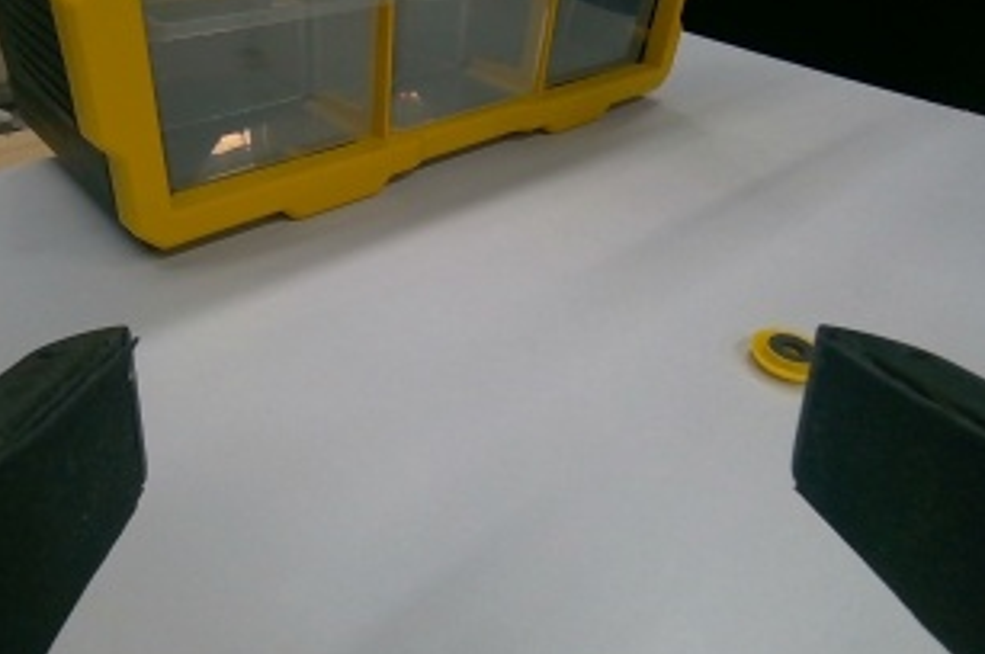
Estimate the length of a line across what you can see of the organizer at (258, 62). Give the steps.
Actual size ~ 39.3 cm
Opposite edges: (14, 86), (652, 86)
Size in pixels = 652 - 14 = 638 px
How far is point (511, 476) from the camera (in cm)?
21.6
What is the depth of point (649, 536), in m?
0.201
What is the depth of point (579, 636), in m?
0.175
